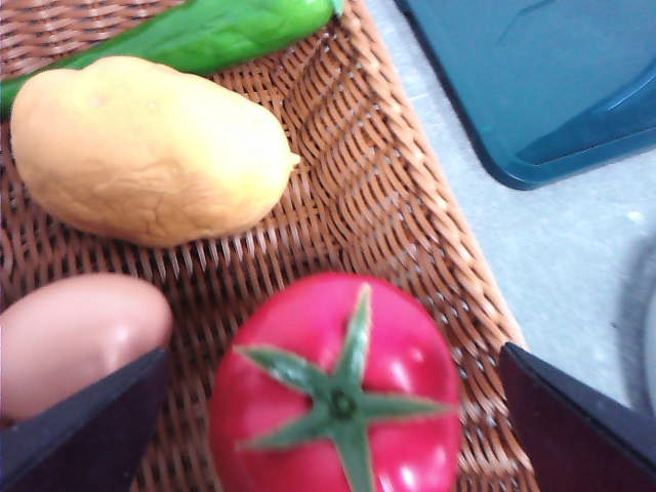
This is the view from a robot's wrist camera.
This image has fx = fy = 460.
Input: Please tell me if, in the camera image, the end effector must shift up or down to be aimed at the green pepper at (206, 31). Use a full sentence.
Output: The gripper, to aim squarely at the green pepper at (206, 31), must move in the image up.
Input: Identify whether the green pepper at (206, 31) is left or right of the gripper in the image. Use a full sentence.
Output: Aligning the TCP with the green pepper at (206, 31) requires a shift to the left.
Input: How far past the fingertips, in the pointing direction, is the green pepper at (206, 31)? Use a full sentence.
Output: The approach depth from the fingertips to the green pepper at (206, 31) is about 10.0cm.
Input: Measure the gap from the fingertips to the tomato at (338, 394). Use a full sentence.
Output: Distance from the claw tips to the tomato at (338, 394) is estimated at 1.0cm.
